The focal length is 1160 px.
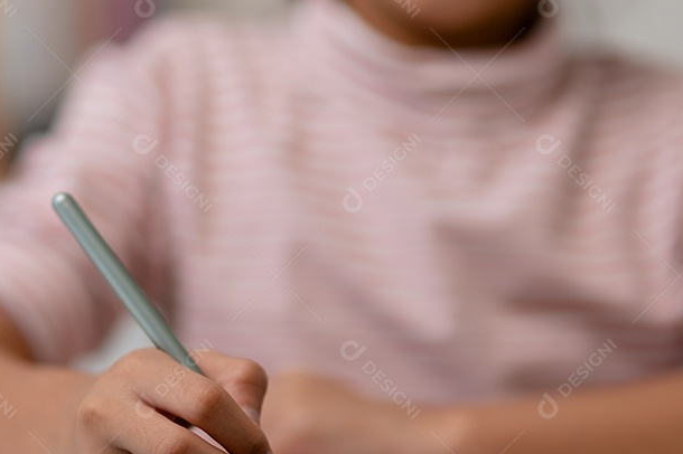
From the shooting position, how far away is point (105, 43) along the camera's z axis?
4.78 ft

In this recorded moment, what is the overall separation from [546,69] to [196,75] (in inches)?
10.7

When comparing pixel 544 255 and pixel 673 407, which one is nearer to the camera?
pixel 673 407

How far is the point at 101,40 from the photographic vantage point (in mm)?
1459

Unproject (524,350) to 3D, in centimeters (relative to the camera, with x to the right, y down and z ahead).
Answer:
(13, 9, 82)

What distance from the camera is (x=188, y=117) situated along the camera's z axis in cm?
88

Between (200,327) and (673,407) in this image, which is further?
(200,327)

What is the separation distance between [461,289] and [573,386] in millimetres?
105

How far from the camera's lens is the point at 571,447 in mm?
596

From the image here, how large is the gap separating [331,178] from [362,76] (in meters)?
0.09

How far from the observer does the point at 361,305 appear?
32.6 inches

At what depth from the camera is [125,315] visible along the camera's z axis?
1072 millimetres

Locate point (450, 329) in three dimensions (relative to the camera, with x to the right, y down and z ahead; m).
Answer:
(0.08, 0.07, 0.81)

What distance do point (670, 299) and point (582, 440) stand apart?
275 mm

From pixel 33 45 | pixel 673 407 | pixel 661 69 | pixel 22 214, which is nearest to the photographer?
pixel 673 407

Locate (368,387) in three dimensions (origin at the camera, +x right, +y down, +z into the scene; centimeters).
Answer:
(2, 11, 81)

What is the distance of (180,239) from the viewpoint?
0.85 metres

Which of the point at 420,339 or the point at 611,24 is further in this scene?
the point at 611,24

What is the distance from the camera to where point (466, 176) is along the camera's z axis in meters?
0.86

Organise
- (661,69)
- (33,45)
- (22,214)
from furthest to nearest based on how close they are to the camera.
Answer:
(33,45) > (661,69) > (22,214)

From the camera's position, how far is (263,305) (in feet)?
2.71

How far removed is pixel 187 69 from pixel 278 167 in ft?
0.40

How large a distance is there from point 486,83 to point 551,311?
0.18 metres
